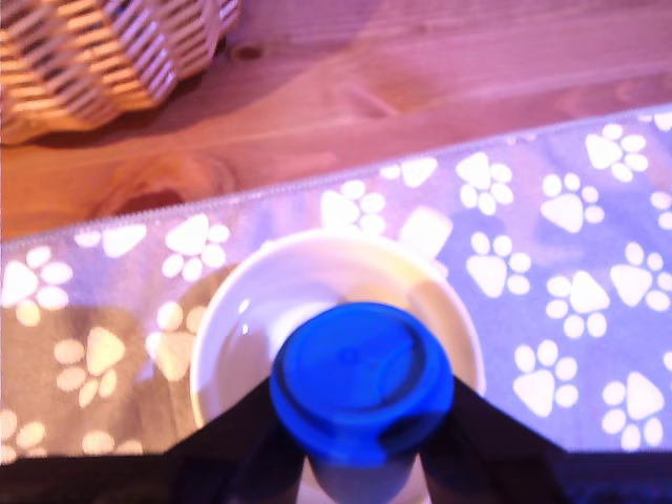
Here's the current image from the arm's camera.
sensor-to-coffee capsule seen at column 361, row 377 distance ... 0.088 m
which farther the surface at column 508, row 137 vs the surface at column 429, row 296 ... the surface at column 508, row 137
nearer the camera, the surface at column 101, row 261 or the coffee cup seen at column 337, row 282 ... the coffee cup seen at column 337, row 282
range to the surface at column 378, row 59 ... 0.257 m
